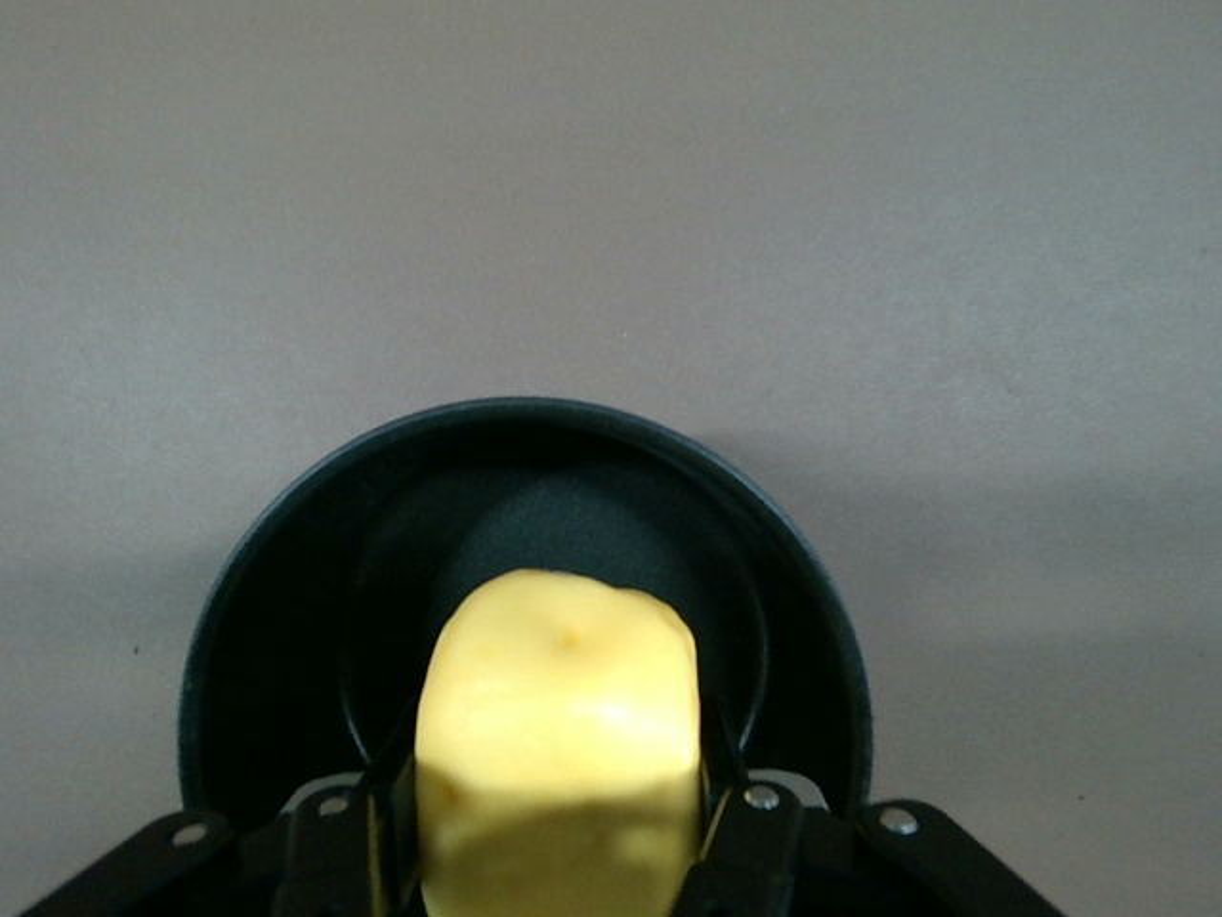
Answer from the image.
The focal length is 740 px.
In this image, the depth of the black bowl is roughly 0.24m.
